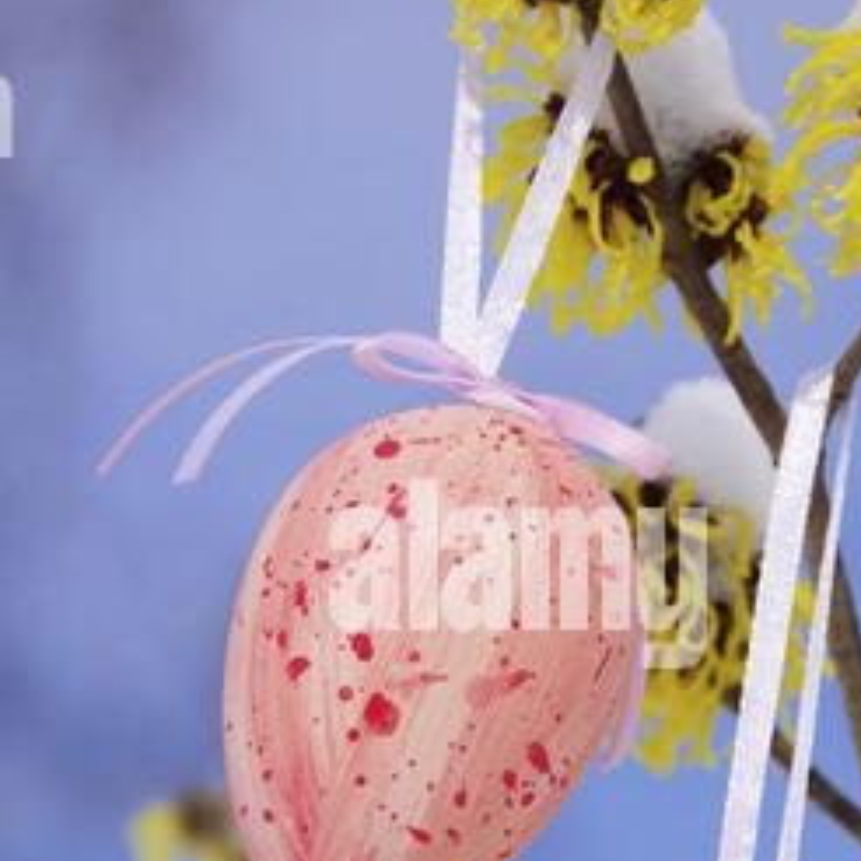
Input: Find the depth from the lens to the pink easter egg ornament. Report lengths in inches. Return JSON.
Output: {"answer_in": 15.6}
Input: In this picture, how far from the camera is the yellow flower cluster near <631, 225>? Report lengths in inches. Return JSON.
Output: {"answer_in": 17.7}
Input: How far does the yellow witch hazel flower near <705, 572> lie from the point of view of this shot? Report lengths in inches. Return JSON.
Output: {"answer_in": 18.7}
